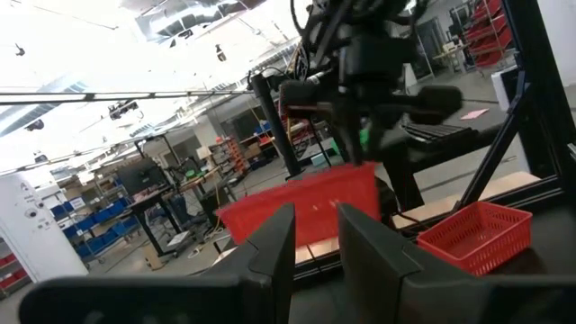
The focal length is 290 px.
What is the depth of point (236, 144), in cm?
523.2
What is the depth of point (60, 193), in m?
4.67
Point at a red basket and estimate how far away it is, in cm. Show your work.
Location: (472, 228)
Edge pixels: (462, 208), (496, 266)
Apparent size = sqrt((496 - 462)**2 + (266 - 208)**2) = 67 px
Physical size ~ 12.2 cm
Depth = focal length * physical size / apparent size = 290 * 12.2 / 67 = 52.8 cm
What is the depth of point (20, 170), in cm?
444.1
